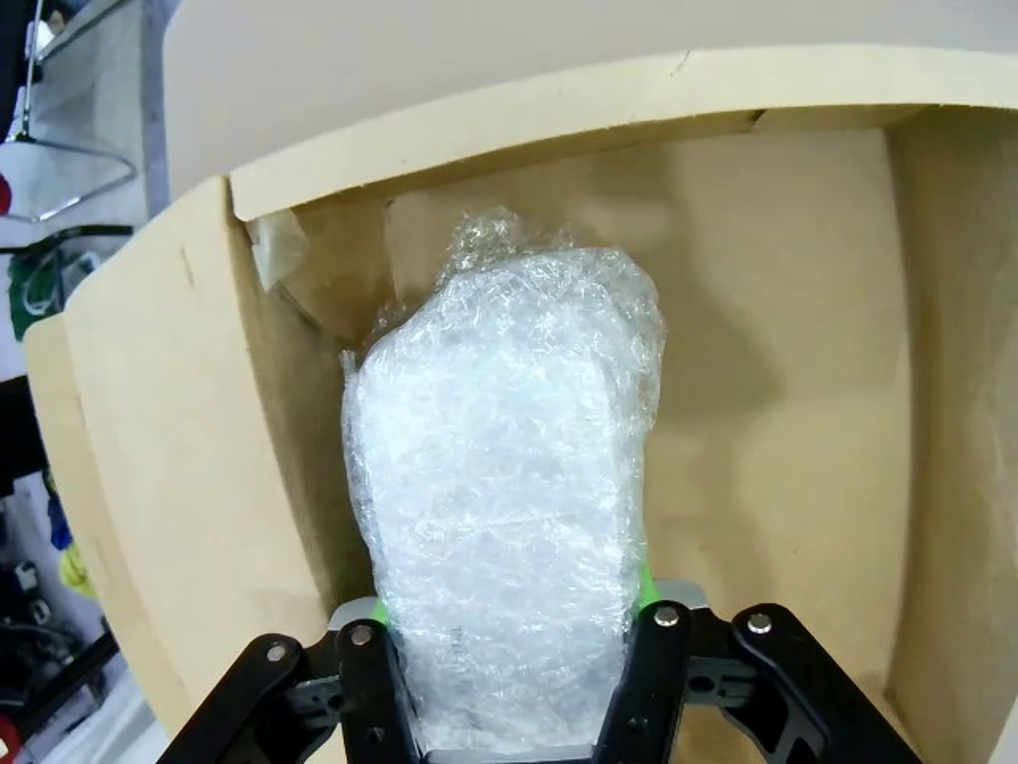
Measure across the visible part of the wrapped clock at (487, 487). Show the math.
True span ≈ 5.6 cm
Opposite edges: (350, 475), (641, 501)
Span in the image = √((641 − 350)² + (501 − 475)²) = 292 px
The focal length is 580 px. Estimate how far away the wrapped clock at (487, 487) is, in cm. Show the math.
Distance from the camera = focal length × true span / span in the image = 580 × 5.6 / 292 = 11.1 cm
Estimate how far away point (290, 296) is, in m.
0.123
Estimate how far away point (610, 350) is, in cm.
10.3
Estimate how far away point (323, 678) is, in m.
0.096
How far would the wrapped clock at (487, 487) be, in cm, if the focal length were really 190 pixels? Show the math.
Distance from the camera = focal length × true span / span in the image = 190 × 5.6 / 292 = 3.6 cm
